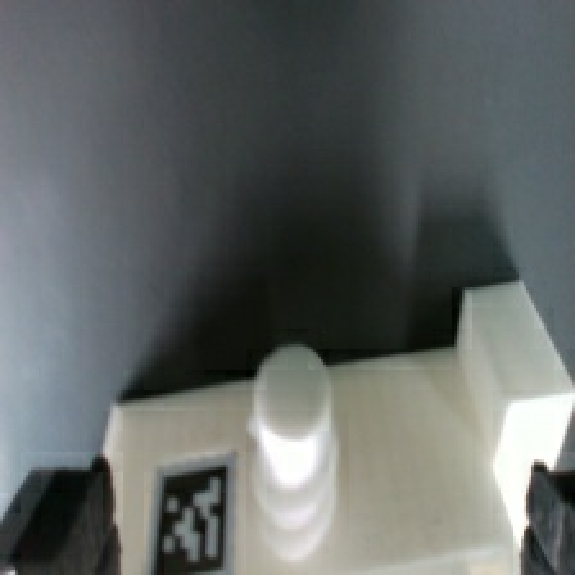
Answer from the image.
is the camera less than 0.066 m away from the surface at (x=483, y=376)
Reply YES or NO.
Answer: NO
From the camera, how far is the surface at (x=329, y=103) (m)? Roughly is fine. Leave out the unit.
Answer: 0.11
distance from the surface at (x=483, y=376) to the surface at (x=329, y=103) (m)? Roughly is fine. Leave out the unit.
Answer: 0.07
The surface at (x=145, y=183) or the surface at (x=98, y=396), which one's closer?
Answer: surface at (x=145, y=183)
Please report the distance between the lens and the surface at (x=476, y=499). Report lengths in m. Roughly is fine. Leave out the unit.
Answer: 0.12
What depth would a depth sensor at the camera report for the surface at (x=55, y=265) (m)? Roughly is fine. Leave out the unit.
Answer: 0.12
